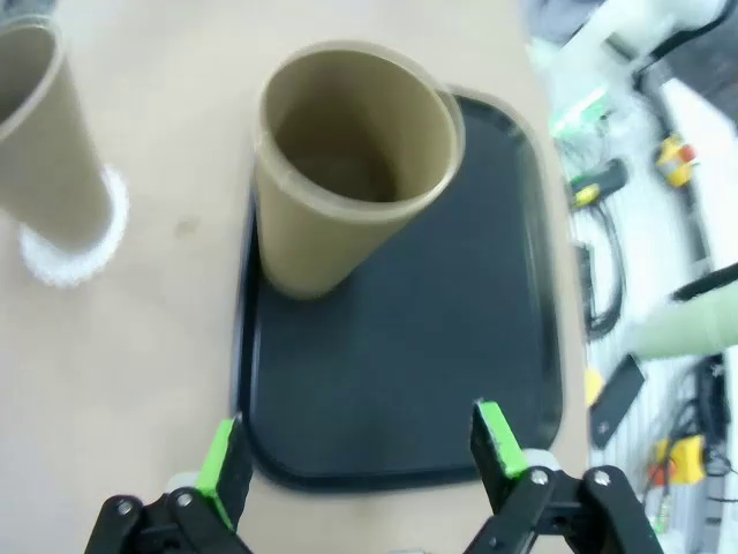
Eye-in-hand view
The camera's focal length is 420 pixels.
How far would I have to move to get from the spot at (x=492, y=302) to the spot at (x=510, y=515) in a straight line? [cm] About 27.0 cm.
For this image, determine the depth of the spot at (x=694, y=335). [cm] About 44.5 cm.
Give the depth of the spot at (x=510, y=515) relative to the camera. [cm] About 8.2 cm.
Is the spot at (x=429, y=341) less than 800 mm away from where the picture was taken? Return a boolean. True
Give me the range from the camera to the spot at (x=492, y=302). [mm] About 339 mm.
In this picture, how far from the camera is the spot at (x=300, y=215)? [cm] About 15.5 cm.
